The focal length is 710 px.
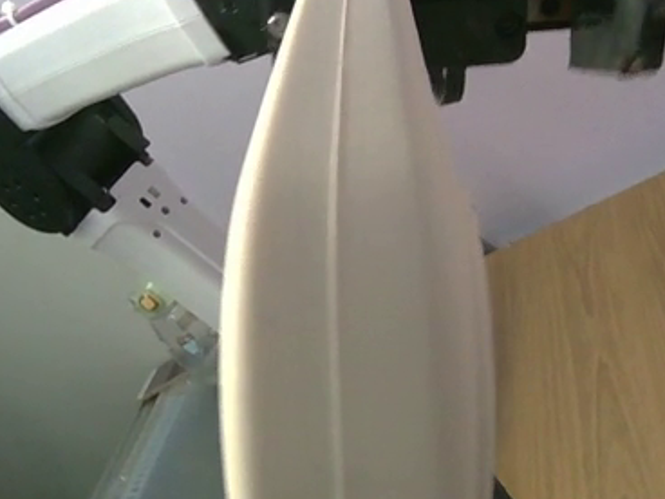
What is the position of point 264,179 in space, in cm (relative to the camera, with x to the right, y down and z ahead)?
(-0.6, -0.6, 6.3)

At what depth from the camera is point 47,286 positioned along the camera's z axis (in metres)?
1.03

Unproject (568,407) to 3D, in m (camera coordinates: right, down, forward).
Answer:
(0.182, 0.122, 0.539)

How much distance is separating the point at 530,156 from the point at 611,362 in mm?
276

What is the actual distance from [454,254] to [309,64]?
25mm

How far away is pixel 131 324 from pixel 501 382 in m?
0.62

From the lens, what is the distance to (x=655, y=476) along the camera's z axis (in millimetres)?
449

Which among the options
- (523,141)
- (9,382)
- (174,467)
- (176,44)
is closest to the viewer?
(176,44)

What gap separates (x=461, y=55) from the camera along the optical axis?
0.20m

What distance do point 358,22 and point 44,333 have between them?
1118mm

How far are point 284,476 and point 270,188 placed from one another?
0.02 meters

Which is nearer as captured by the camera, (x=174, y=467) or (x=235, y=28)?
(x=235, y=28)

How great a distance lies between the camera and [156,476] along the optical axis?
876 millimetres

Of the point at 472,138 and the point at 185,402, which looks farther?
the point at 185,402

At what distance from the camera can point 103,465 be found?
4.143 feet

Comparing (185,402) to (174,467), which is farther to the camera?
(185,402)

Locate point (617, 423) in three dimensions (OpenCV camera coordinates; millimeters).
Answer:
(204, 125, 499)

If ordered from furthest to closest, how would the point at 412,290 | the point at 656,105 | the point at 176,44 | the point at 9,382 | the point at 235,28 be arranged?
the point at 9,382, the point at 656,105, the point at 176,44, the point at 235,28, the point at 412,290

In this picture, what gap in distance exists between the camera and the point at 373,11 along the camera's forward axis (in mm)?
76

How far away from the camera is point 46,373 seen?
3.762ft

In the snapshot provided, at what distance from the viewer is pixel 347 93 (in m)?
0.07

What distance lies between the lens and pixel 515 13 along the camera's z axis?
191 millimetres
